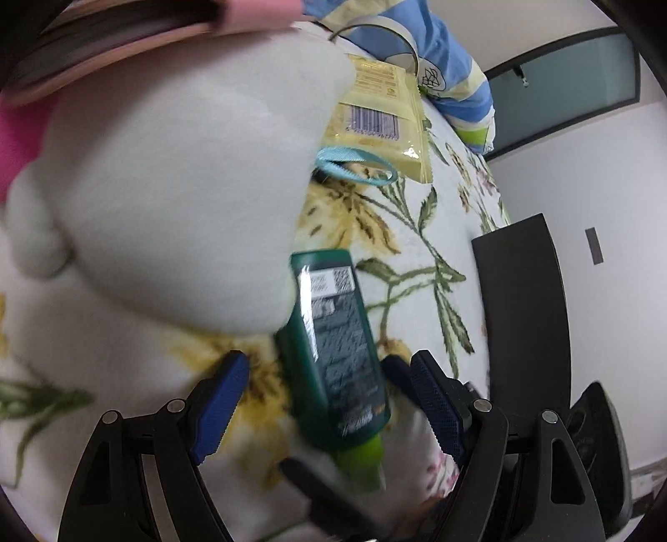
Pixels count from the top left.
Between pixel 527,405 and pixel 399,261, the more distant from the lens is pixel 527,405.
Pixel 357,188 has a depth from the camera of 7.4 in.
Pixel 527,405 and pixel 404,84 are 14.3 in apart.
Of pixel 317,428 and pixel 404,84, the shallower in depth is pixel 317,428.
